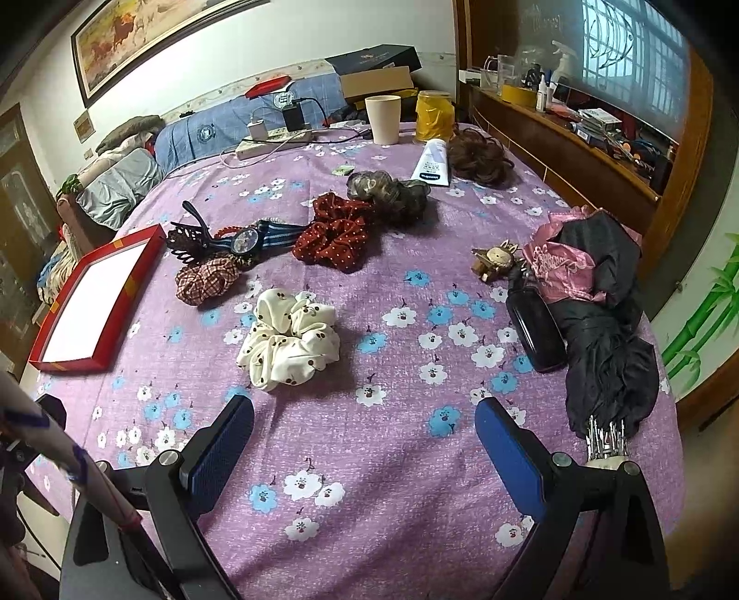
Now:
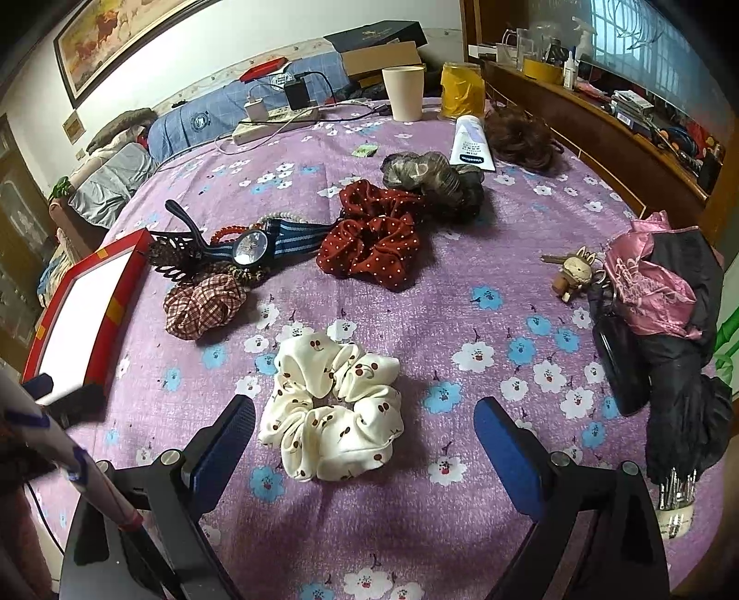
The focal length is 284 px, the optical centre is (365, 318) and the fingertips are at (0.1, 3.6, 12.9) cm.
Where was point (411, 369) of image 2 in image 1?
[350, 324]
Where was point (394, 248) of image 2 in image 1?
[346, 240]
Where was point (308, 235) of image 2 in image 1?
[288, 233]
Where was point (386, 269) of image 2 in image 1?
[340, 255]
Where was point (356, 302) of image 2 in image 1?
[318, 279]
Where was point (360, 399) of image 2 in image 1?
[306, 331]
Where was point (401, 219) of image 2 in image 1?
[355, 221]
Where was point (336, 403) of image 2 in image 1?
[291, 335]
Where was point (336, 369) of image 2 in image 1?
[293, 312]
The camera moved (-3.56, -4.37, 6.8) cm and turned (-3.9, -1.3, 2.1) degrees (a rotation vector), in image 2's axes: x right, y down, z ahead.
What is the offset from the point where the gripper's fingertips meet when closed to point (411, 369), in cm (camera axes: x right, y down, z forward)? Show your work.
In image 1: (350, 324)
Lens distortion: small
Without the rotation = (350, 324) rotated by (3.9, 1.3, -2.1) degrees = (356, 305)
Parallax in y = 305 - 369 = -64 px
Pixels from centre = 305 - 318 = -13 px
Depth = (focal length · move down - pixels from centre · move ahead) / parallax = (284 · (-4.37) - (-13) · 6.8) / (-64) = (-1241.08 - (-88.4)) / (-64) = -1152.68 / (-64) = 18.0 cm
Right of the camera = (x - centre x) · depth / focal length = (411 - 365) · 18.0 / 284 = 2.9 cm
Down from the camera = (y - centre y) · depth / focal length = (369 - 318) · 18.0 / 284 = 3.2 cm
From the fingertips = (right, down, depth) - fingertips = (2.9, 3.2, 18.0) - (0.1, 3.6, 12.9) = (2.8, -0.4, 5.1) cm
Between the fingers? no
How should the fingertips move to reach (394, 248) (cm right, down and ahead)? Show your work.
In image 1: (346, 240)
Lens distortion: small
Without the rotation = (346, 240) rotated by (3.9, 1.3, -2.1) degrees = (349, 220)
Parallax in x = 349 - 394 = -45 px
Pixels from centre = 349 - 365 = -16 px
Depth = (focal length · move right - pixels from centre · move ahead) / parallax = (284 · (-3.56) - (-16) · 6.8) / (-45) = (-1011.04 - (-108.8)) / (-45) = -902.24 / (-45) = 20.0 cm
Right of the camera ≈ 2.1 cm
Down from the camera ≈ -5.1 cm
From the fingertips = (right, down, depth) - fingertips = (2.1, -5.1, 20.0) - (0.1, 3.6, 12.9) = (2.0, -8.7, 7.1) cm
Between the fingers? no
